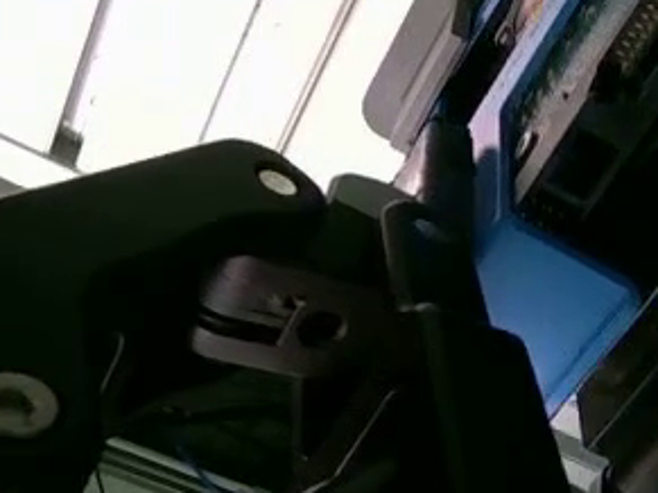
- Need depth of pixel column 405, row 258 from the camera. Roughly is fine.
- 10 centimeters
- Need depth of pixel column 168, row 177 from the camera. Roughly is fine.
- 10 centimeters
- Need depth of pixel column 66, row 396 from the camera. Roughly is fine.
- 7 centimeters
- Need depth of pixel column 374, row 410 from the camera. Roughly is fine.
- 9 centimeters
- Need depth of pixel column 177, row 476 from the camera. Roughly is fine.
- 129 centimeters
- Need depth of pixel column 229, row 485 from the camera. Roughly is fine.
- 115 centimeters
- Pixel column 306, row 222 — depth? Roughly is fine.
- 11 centimeters
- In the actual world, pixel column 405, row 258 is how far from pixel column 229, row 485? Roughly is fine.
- 110 centimeters
